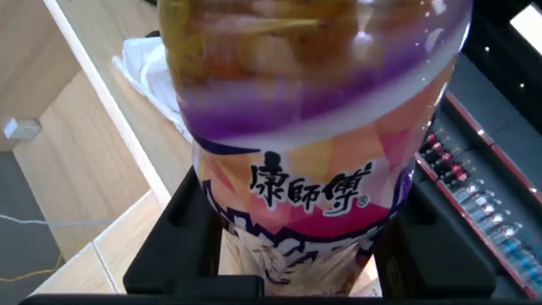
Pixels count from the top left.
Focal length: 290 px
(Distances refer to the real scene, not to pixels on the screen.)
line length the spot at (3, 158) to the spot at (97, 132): 43.6 cm
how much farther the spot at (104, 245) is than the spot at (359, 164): 33.3 cm
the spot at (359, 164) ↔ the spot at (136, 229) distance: 37.6 cm
